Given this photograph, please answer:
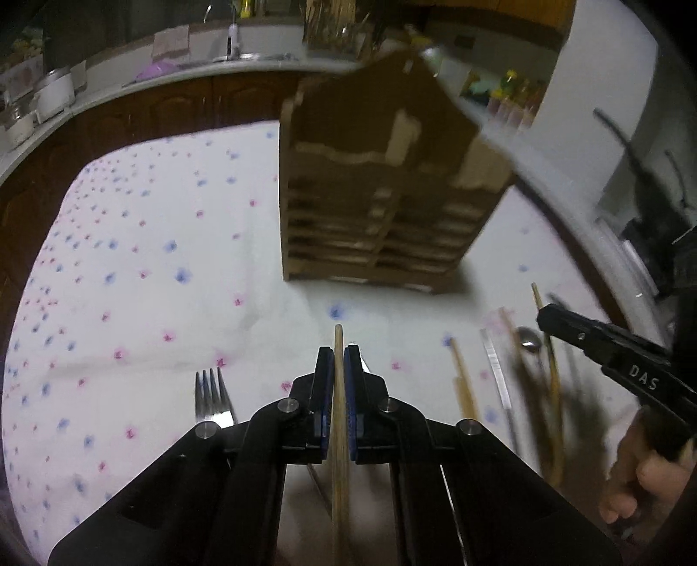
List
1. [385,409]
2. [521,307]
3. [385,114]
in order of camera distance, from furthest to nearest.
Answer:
[521,307] > [385,114] > [385,409]

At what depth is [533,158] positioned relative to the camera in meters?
0.486

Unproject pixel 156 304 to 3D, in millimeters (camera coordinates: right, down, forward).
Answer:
(-144, 15, 181)

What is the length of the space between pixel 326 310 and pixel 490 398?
0.502ft

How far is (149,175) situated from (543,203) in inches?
26.71

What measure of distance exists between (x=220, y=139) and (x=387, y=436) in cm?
44.0

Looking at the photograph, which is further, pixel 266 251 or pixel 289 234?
pixel 266 251

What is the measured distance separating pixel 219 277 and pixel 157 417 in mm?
122

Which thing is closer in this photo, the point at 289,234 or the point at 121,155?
the point at 289,234

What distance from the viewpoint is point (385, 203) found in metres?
0.158

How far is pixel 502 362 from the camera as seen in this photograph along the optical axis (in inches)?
7.82

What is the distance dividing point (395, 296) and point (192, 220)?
8.36 inches

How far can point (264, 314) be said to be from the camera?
195 mm

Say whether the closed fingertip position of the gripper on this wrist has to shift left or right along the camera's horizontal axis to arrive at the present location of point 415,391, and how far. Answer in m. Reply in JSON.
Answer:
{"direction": "right", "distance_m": 0.058}

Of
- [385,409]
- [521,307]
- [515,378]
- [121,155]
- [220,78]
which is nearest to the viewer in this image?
[385,409]

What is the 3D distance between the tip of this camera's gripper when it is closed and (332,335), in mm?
63

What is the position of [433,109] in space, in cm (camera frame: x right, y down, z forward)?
(7.2, -13.0, 15.7)

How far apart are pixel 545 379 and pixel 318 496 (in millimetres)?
227

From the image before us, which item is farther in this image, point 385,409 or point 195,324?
point 195,324

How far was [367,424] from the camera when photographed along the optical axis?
0.227ft

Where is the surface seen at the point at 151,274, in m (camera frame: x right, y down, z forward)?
(-0.162, -0.011, 0.197)

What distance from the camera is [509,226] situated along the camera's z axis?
0.330m

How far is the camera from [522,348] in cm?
20.9

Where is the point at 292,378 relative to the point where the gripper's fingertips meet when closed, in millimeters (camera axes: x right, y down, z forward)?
(-28, 26, 39)

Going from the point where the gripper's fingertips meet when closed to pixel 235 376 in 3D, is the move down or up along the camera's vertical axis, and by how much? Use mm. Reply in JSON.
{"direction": "down", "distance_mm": 25}

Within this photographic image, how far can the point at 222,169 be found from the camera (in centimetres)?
30.4

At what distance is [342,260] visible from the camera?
20.2 cm
